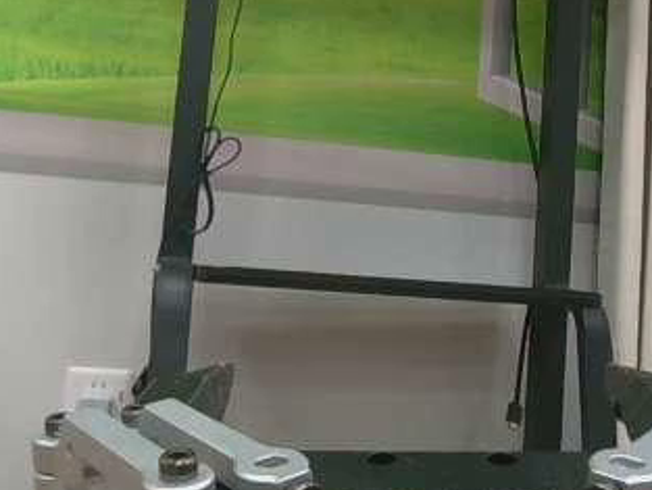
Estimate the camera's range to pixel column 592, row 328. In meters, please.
Maybe 0.99 m.
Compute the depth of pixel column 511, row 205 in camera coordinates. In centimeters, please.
It's 122 cm away.
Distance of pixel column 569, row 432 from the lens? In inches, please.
It's 45 in away.
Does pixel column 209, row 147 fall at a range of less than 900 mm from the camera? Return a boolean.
false
